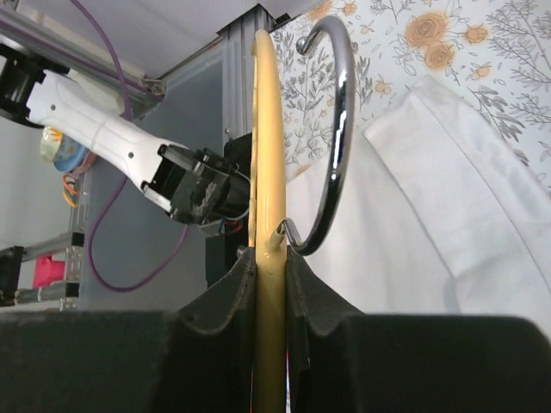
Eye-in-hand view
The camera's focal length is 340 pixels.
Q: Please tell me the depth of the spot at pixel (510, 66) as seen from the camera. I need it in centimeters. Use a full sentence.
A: In this image, the depth of the spot at pixel (510, 66) is roughly 32.8 centimeters.
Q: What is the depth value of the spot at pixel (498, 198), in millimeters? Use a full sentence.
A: The camera is separated from the spot at pixel (498, 198) by 307 millimeters.
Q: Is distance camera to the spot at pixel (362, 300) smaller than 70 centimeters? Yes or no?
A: yes
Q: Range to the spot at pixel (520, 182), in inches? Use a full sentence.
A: The distance between the lens and the spot at pixel (520, 182) is 11.8 inches.
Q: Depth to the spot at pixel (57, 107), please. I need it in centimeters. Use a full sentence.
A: The spot at pixel (57, 107) lies at roughly 39.6 centimeters from the camera.
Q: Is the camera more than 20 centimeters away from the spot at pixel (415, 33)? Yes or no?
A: yes
